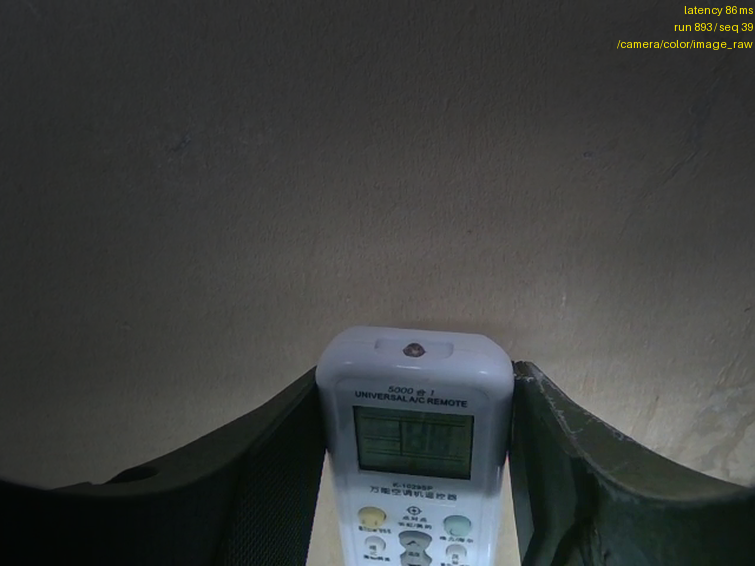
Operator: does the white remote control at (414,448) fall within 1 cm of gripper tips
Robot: No.
